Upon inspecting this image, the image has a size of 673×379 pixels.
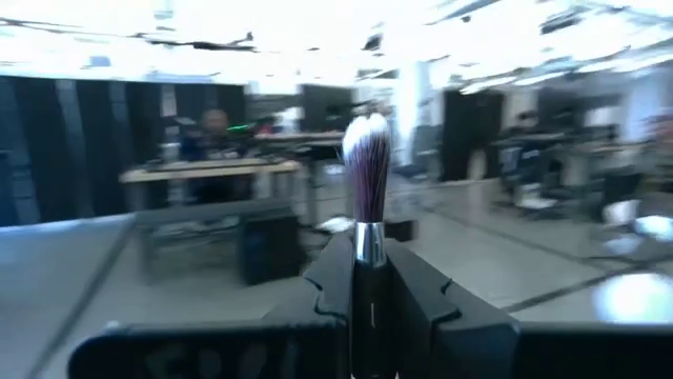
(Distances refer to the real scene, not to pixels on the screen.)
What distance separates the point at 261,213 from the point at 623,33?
494.1 centimetres

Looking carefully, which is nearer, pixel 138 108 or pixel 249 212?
pixel 249 212

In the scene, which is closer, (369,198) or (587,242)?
(369,198)

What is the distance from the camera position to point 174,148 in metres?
2.88

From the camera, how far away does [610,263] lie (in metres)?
2.63

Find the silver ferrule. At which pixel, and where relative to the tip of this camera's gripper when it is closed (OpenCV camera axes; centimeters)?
(367,244), offset (-0.3, -0.6, -2.1)

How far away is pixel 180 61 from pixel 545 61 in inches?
180.59

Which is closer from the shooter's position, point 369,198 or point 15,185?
point 369,198

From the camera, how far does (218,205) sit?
266.4 cm

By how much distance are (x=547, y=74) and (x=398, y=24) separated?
2093mm

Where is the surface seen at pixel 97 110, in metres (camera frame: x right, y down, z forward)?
(-2.707, -0.922, 3.766)

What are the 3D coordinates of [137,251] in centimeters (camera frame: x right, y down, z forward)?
(-186.0, 53.7, 310.8)

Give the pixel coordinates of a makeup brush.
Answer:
(366,167)

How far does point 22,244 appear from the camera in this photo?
331.7 cm

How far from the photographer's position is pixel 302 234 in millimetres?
2525

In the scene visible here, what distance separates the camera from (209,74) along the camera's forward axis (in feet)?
13.30

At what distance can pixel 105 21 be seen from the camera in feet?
11.95

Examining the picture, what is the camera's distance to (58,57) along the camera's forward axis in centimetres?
358.8

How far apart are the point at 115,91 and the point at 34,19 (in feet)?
3.10
